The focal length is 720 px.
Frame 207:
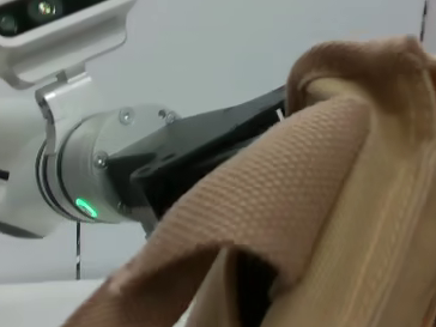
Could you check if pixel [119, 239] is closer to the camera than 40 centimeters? No.
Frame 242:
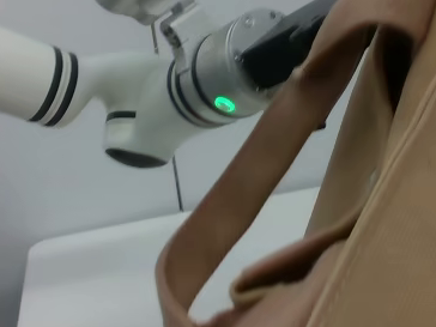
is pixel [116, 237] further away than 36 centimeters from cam Yes.
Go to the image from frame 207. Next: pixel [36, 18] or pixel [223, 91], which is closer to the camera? Pixel [36, 18].
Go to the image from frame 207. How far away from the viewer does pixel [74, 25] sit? 33.4 centimeters.
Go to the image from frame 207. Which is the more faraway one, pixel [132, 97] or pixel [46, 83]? Pixel [132, 97].
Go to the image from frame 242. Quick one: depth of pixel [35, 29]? 82.9 centimeters.
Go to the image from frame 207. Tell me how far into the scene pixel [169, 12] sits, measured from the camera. 77.7 centimeters.
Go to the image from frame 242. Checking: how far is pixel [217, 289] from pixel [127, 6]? 41.4 centimeters.
